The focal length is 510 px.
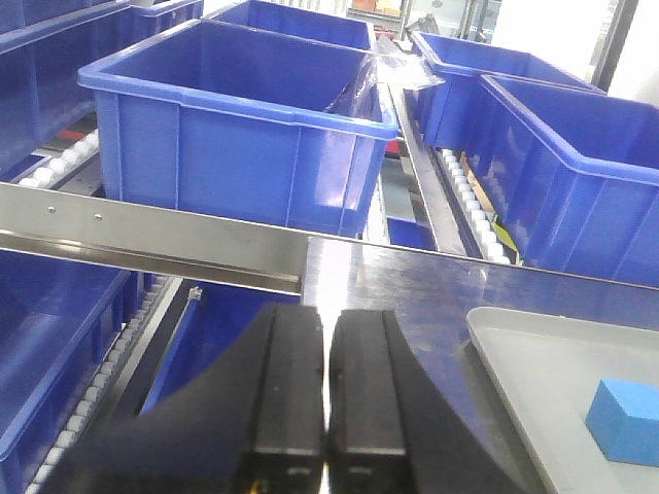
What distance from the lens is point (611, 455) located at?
1.049 feet

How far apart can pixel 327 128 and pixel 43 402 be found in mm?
643

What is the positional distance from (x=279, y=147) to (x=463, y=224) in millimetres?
337

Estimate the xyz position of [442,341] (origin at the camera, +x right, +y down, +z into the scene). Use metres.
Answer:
(0.102, 0.100, 0.429)

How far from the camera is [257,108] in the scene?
21.22 inches

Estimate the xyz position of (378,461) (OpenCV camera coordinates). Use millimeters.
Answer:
(8, 34, 73)

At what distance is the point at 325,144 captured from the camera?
570mm

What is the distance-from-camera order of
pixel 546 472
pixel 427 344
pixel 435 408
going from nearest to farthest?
pixel 435 408 → pixel 546 472 → pixel 427 344

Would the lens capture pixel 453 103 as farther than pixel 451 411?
Yes

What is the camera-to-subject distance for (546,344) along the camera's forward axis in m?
0.44

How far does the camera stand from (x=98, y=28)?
958mm

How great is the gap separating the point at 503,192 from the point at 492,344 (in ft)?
1.28

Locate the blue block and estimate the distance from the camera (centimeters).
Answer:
(625, 418), 31.0 centimeters

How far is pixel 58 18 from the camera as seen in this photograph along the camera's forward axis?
2.596 feet

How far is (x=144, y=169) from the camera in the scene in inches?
23.69

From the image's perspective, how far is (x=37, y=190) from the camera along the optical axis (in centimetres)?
59.0

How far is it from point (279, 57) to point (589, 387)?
83.5 cm

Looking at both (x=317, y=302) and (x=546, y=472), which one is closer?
(x=546, y=472)
